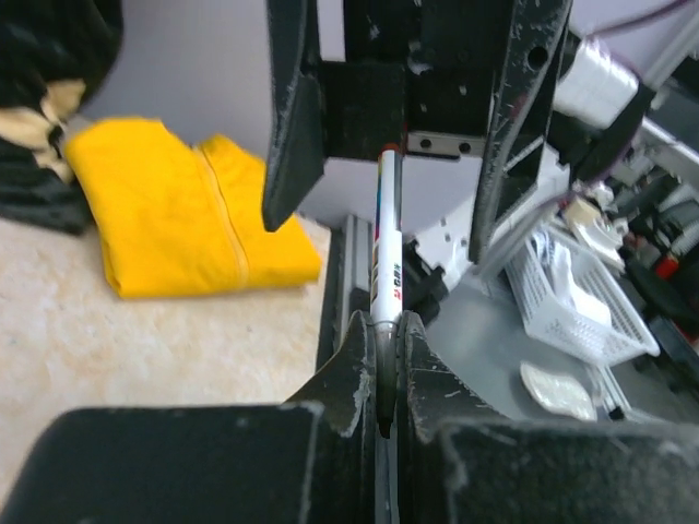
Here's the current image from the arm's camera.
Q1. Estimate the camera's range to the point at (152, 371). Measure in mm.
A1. 454 mm from the camera.

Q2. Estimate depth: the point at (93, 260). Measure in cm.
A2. Its depth is about 52.4 cm.

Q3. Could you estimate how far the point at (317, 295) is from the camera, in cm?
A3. About 65.6 cm.

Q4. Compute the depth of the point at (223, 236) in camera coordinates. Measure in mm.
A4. Looks like 583 mm.

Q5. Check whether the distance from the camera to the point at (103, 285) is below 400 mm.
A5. No

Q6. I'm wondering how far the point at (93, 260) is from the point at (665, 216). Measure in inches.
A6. It's about 192.9 in.

